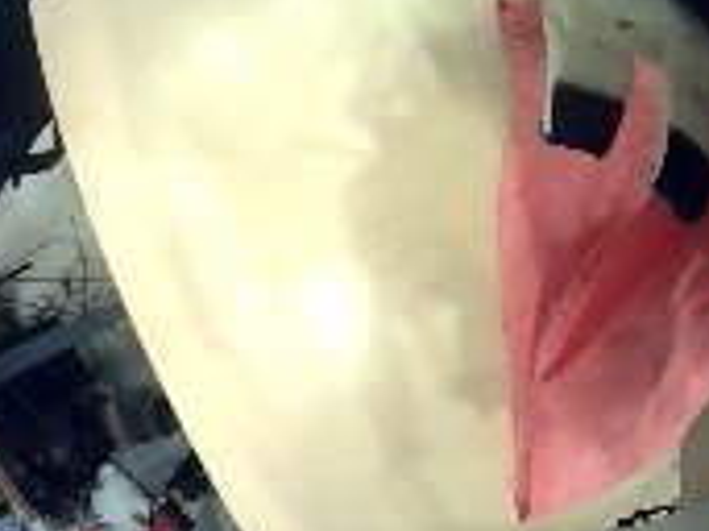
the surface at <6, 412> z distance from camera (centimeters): 76.6
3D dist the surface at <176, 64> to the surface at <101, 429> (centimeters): 201.9
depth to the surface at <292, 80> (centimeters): 13.5
